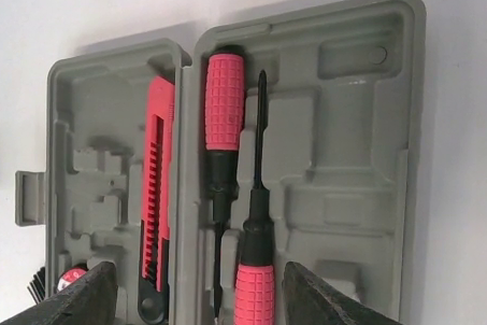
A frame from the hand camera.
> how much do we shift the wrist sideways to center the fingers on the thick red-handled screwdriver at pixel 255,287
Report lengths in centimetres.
2.9 centimetres to the right
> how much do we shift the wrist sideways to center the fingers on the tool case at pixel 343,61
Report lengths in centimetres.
7.2 centimetres to the right
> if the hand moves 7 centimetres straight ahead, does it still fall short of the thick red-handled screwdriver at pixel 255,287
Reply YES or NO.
NO
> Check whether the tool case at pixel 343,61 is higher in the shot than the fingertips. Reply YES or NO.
YES
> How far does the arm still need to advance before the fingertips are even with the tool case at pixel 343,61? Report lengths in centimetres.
11.2 centimetres
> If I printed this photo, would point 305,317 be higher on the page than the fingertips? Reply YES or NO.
NO
